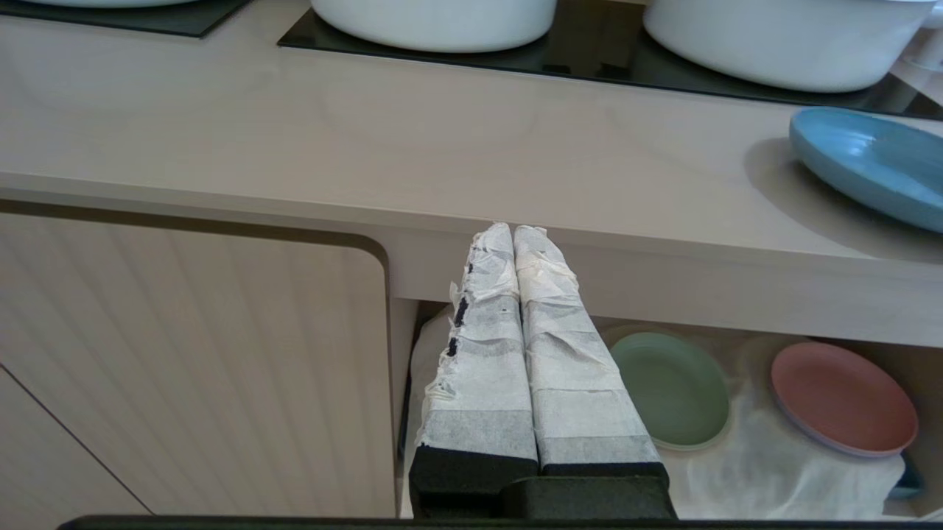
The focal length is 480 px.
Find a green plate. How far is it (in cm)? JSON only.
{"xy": [675, 387], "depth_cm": 77.9}
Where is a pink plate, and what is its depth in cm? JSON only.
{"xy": [843, 397], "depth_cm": 78.1}
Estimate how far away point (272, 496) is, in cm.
71.6
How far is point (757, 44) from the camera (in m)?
0.561
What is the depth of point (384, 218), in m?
0.350
